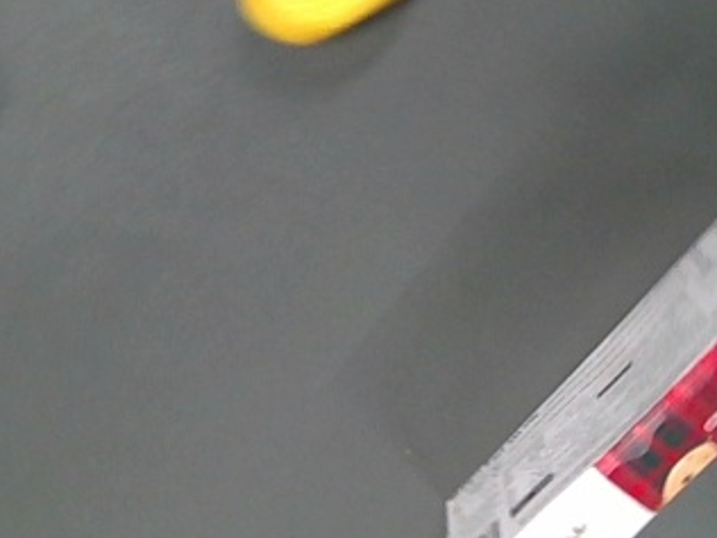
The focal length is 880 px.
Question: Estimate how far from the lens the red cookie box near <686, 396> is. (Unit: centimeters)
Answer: Roughly 34.6 cm.

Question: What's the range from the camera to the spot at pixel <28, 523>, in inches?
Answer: It's 19.3 in away.

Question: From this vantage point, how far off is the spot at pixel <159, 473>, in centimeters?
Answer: 47.7 cm or so.

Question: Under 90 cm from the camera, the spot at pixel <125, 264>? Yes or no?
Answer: yes

